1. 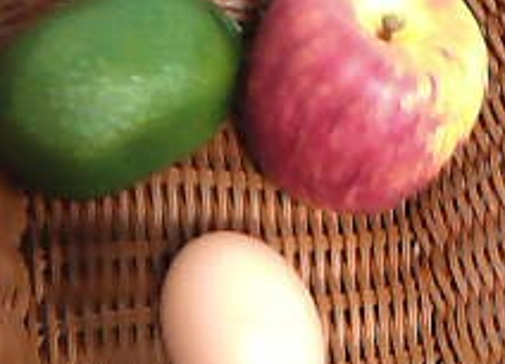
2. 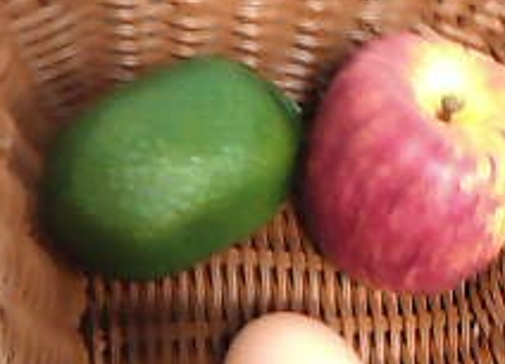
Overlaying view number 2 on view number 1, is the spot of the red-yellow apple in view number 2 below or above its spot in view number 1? below
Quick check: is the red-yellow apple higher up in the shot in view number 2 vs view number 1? no
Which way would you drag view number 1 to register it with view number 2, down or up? down
